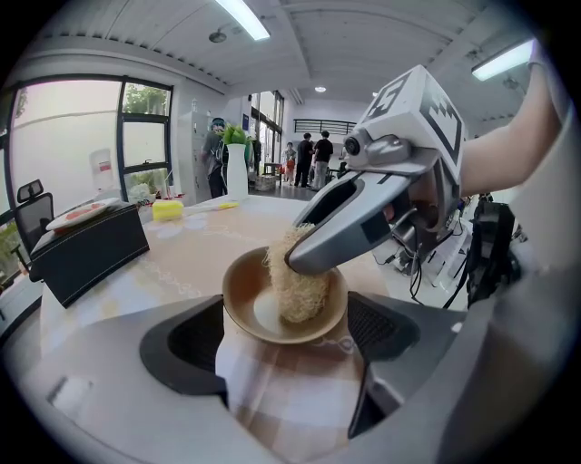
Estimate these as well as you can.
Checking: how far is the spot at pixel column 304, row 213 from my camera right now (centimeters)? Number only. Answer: 14.5
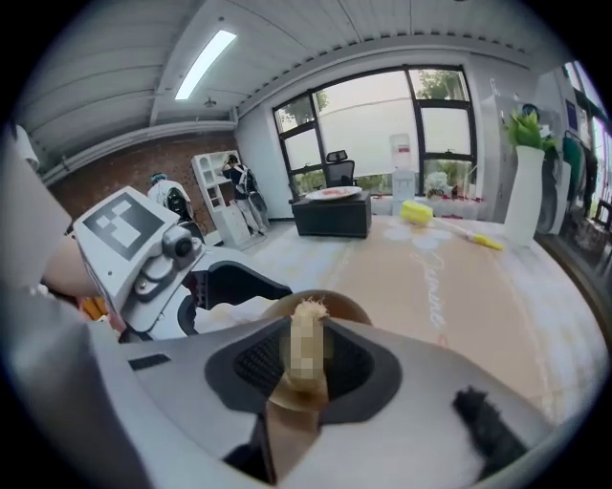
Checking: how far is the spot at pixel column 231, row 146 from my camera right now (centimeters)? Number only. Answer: 276.3
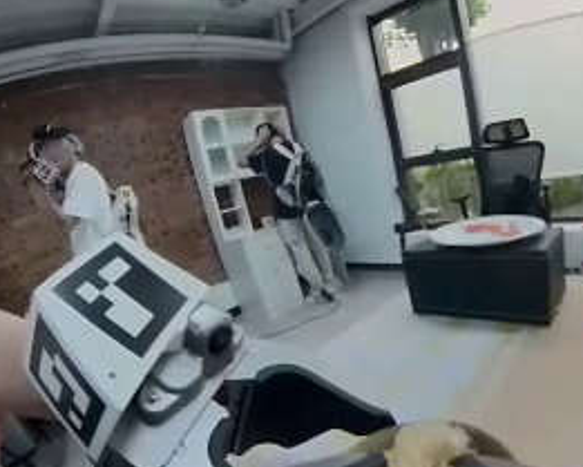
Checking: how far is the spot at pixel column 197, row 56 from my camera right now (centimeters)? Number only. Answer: 326.1
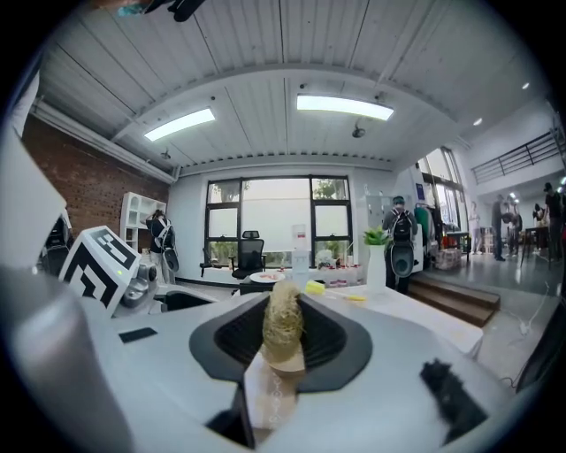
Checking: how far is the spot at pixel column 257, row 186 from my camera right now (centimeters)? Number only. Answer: 305.1
